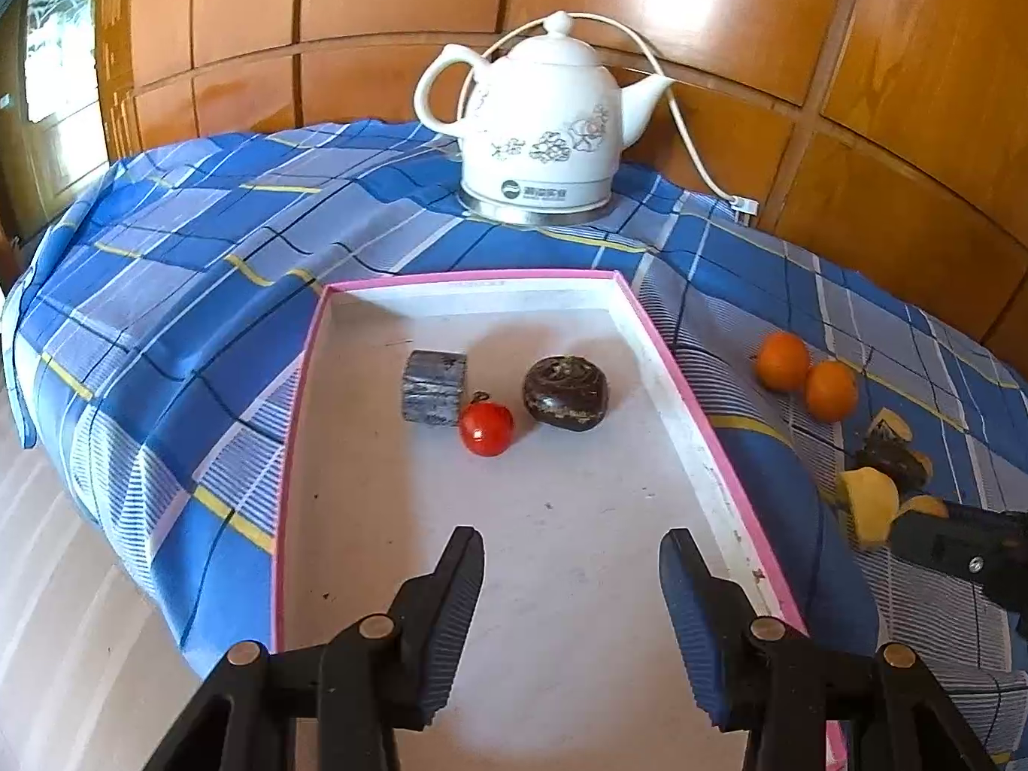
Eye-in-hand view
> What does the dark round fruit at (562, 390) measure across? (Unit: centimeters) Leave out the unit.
4.2
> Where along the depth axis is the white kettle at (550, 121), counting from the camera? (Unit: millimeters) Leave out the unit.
320
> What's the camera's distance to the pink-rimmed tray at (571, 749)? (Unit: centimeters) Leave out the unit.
13.6
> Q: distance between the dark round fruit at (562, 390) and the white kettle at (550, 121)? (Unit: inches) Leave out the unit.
9.8
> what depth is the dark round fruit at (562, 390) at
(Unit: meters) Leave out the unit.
0.222
